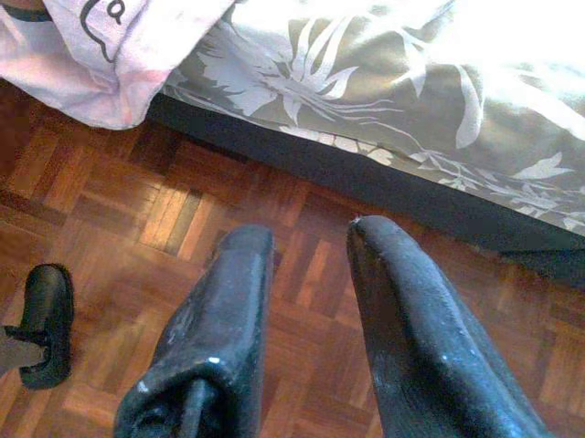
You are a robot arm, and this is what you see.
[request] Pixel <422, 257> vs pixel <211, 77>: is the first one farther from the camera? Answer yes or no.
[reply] no
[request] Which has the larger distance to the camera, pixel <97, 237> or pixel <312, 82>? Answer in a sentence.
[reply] It's pixel <97, 237>.
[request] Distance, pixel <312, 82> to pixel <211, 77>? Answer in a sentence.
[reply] It comes to 121 mm.
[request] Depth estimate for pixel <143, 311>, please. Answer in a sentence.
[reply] Its depth is about 654 mm.
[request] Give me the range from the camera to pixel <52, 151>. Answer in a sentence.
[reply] It's about 653 mm away.
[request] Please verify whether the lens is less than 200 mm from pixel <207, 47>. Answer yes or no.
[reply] no
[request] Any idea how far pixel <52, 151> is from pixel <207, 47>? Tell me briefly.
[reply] Roughly 466 mm in a straight line.
